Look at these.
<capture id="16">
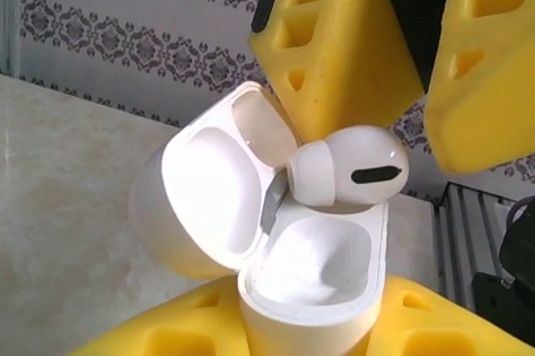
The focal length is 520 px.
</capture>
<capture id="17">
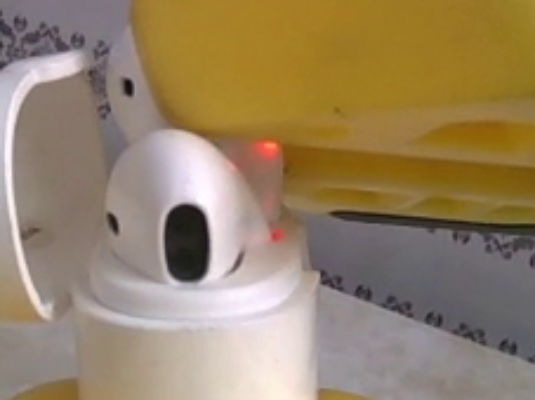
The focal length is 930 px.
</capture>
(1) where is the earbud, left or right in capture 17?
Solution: left
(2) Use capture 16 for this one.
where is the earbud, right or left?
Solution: right
